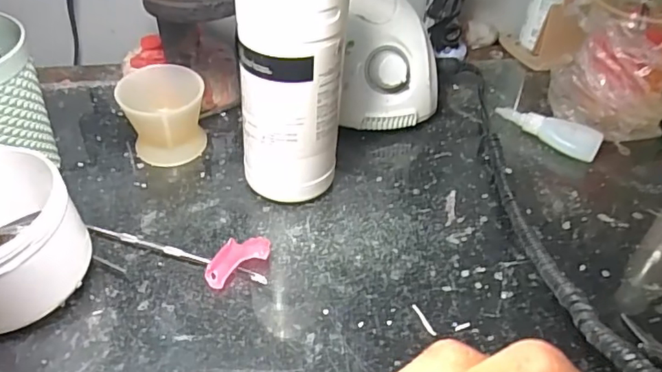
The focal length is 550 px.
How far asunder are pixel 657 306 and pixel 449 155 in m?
0.184

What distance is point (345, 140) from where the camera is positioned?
1.508ft

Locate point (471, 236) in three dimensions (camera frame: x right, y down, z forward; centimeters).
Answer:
(9.9, 3.6, 38.8)

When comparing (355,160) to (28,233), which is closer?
(28,233)

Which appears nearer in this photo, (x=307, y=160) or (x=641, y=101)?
(x=307, y=160)

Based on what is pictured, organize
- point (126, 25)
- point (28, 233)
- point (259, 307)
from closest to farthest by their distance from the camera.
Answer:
1. point (28, 233)
2. point (259, 307)
3. point (126, 25)

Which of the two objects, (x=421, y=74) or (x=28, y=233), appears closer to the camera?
(x=28, y=233)

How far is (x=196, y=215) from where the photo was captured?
1.269 feet

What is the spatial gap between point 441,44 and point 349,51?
0.156 metres

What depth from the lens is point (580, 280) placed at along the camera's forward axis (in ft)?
1.197

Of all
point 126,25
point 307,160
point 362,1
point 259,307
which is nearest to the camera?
point 259,307

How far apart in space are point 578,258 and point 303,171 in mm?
198

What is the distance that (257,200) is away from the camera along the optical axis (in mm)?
403

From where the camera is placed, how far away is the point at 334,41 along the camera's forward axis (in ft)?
1.074

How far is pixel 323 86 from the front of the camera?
34.1cm

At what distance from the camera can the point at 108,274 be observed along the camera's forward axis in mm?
341

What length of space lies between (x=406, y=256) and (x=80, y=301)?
0.206 metres

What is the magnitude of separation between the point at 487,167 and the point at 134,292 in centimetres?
28.2

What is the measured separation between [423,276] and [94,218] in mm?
226

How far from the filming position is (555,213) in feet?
1.349

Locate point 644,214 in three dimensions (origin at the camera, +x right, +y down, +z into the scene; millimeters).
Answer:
(237, 22, 414)

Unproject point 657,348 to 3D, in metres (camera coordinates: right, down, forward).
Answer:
(0.185, 0.092, 0.311)

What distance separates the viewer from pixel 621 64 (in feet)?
1.481
